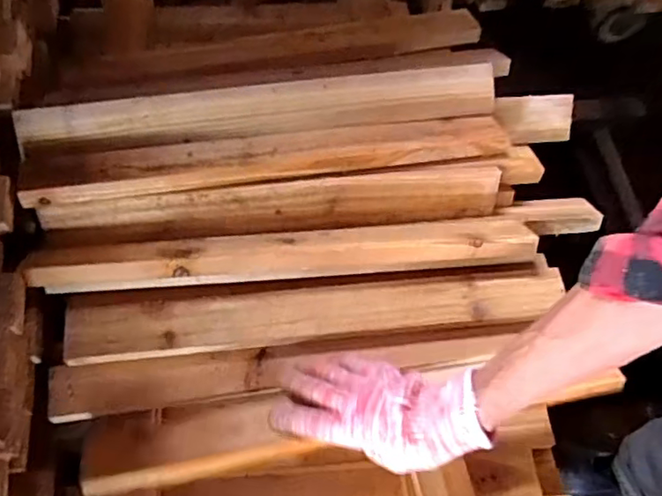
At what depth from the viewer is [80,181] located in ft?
1.806

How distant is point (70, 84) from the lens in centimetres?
69.1

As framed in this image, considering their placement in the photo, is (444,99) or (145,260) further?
(444,99)

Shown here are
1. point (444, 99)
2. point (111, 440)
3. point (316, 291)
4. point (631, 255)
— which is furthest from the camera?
point (444, 99)

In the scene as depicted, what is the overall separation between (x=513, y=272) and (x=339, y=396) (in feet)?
0.806

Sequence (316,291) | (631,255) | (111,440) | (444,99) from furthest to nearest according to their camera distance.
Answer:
(444,99), (316,291), (111,440), (631,255)

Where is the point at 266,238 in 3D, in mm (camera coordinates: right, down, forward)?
(-66, -9, 593)

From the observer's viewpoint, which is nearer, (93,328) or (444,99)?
(93,328)

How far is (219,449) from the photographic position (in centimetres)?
49.8

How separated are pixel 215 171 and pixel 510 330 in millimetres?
342

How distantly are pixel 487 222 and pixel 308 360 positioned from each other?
25.0 centimetres

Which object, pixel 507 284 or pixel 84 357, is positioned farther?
pixel 507 284

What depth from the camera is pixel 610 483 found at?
0.864 m

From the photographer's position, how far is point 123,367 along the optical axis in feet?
1.800

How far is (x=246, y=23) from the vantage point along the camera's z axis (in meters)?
0.894

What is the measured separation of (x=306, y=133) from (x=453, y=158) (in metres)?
0.161

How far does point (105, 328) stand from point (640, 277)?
0.450m

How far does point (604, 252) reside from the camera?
413 millimetres

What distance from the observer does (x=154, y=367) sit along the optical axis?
555 millimetres

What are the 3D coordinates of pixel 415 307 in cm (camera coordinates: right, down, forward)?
(8.6, 6.2, 59.5)

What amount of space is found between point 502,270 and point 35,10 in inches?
25.49

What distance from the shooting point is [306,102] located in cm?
63.4

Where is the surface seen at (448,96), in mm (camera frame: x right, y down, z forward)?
(127, -163, 668)
